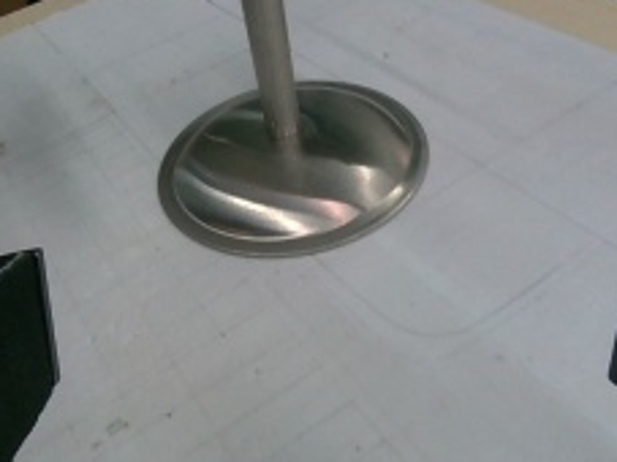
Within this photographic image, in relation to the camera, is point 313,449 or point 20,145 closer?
point 313,449

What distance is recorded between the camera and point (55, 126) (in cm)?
38.4

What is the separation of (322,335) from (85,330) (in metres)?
0.107

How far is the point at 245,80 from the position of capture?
15.49 inches

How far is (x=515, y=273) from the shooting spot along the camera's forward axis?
25.6cm

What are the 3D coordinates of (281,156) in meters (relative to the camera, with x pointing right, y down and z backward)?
(-0.015, -0.040, -0.320)

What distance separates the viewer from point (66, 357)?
0.251 m

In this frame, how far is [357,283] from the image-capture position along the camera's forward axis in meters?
0.261

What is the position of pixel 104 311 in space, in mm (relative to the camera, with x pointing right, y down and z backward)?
(-94, 37, -266)

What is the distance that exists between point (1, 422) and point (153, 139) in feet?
0.991

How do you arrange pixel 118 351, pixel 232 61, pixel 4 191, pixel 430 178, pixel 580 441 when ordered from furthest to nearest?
pixel 232 61, pixel 4 191, pixel 430 178, pixel 118 351, pixel 580 441

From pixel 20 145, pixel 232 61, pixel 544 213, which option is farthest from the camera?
pixel 232 61

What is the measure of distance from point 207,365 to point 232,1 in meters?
0.346

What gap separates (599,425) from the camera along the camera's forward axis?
0.206 m

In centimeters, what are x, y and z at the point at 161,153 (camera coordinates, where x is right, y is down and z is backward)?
(-8.8, -4.6, -34.8)

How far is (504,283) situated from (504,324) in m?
0.021

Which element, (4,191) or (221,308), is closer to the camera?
(221,308)

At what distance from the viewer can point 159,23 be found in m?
0.472

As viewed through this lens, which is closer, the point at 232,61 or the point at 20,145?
the point at 20,145

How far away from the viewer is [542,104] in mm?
335

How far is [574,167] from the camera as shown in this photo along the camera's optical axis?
0.296 metres

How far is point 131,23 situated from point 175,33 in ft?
0.167

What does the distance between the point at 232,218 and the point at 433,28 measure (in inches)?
8.42
